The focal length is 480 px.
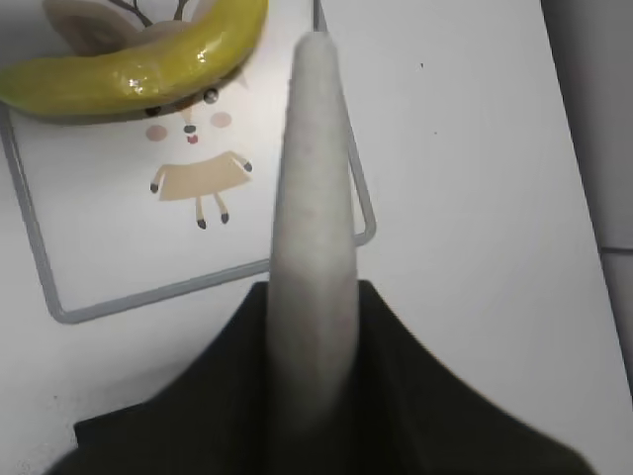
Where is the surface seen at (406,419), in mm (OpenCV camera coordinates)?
(12, 27, 65)

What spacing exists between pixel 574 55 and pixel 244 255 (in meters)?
0.290

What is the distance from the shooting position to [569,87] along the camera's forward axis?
14.88 inches

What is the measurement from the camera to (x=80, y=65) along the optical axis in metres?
0.289

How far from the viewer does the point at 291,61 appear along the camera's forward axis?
33.7cm

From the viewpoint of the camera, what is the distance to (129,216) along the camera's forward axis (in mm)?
321

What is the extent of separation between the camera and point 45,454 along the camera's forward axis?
319 millimetres

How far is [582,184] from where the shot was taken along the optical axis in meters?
0.372

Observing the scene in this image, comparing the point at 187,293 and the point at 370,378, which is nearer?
the point at 370,378

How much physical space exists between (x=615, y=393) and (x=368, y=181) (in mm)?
251

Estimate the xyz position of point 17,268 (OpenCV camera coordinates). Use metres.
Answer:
(-0.195, 0.032, 0.317)

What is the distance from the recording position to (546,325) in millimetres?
367

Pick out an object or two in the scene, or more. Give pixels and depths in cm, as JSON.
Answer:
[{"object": "handle", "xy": [315, 228], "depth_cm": 9.9}, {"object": "banana", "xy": [139, 64], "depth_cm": 29.4}]

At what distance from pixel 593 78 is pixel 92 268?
0.381m

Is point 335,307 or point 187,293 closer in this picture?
point 335,307

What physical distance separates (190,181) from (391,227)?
0.474 feet

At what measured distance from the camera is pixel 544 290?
36.7 cm

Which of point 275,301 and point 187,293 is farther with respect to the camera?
point 187,293
